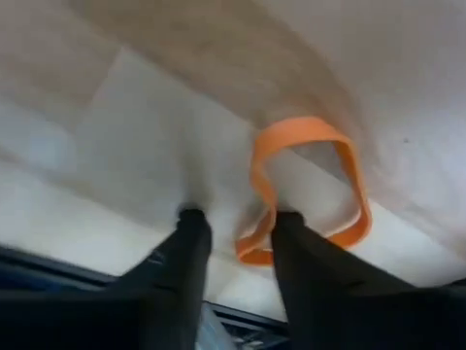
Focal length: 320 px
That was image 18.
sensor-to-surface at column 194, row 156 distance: 8 cm
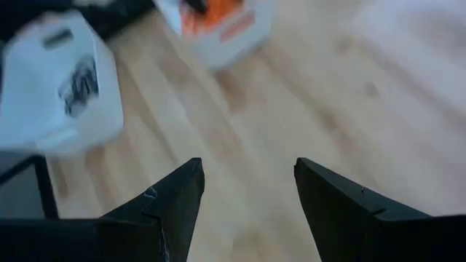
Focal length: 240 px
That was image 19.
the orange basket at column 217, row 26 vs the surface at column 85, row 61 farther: the surface at column 85, row 61
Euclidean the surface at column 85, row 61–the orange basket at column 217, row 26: 29 cm
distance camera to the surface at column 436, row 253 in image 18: 13 cm
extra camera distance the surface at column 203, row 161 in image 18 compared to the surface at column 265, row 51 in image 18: 2 cm
